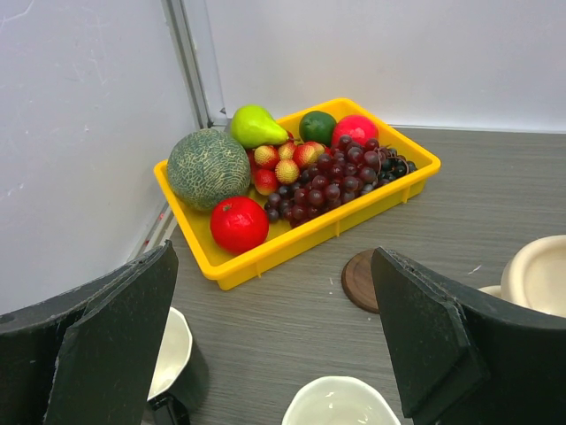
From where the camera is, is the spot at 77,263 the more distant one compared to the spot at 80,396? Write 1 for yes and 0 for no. 1
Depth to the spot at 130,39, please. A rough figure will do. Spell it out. five hundred five millimetres
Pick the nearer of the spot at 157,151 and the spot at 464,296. the spot at 464,296
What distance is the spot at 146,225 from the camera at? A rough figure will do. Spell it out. five hundred eighty-two millimetres
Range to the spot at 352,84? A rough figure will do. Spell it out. six hundred sixty-four millimetres
